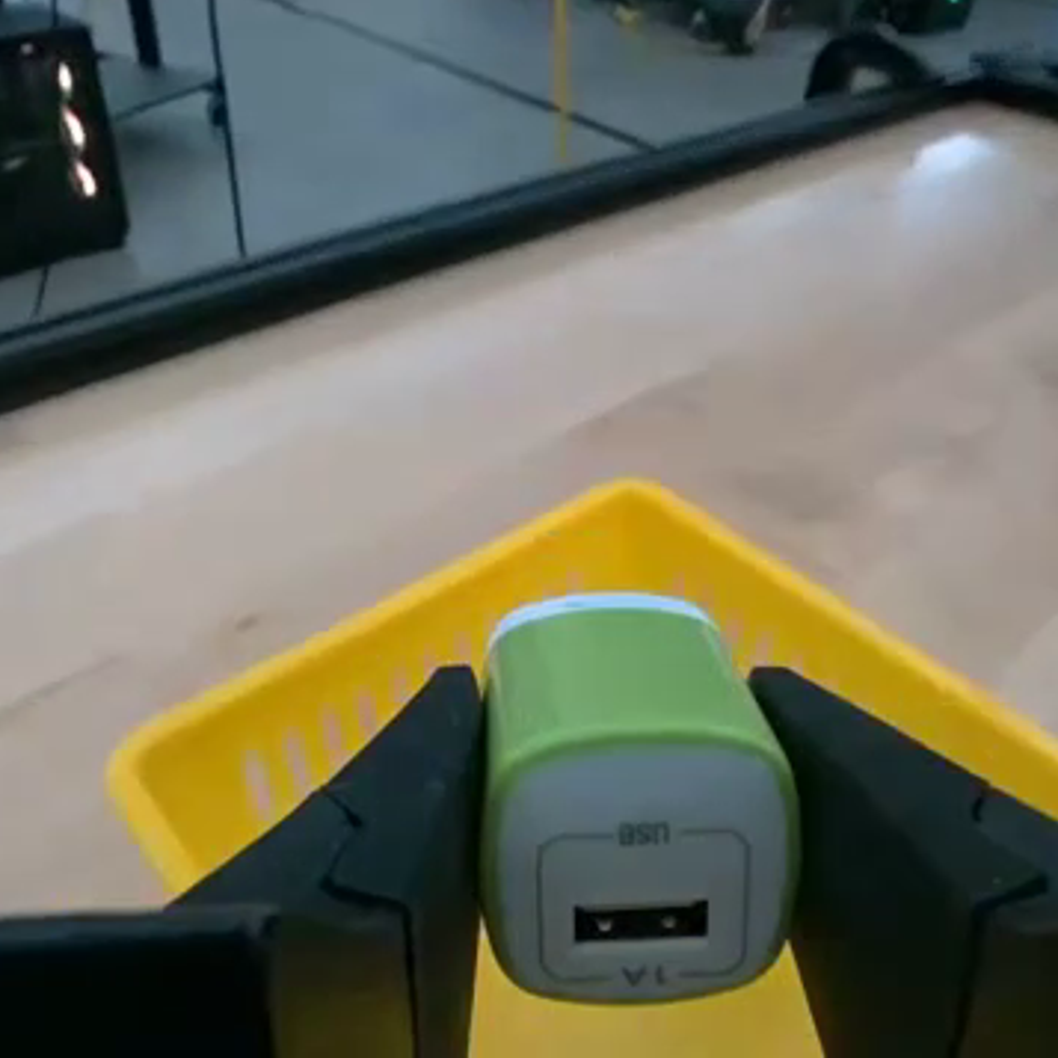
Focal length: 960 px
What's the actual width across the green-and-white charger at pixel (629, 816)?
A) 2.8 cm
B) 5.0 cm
A
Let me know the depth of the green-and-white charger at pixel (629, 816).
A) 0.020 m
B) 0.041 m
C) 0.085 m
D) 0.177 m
C
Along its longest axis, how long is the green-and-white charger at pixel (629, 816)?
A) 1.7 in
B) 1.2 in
A
